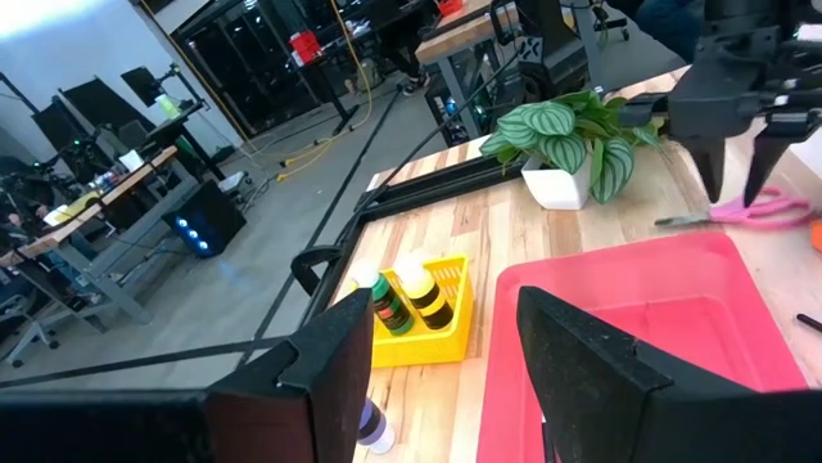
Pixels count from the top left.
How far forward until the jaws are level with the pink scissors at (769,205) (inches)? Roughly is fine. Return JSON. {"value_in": 11}
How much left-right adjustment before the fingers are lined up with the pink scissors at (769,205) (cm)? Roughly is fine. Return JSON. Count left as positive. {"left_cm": -33}
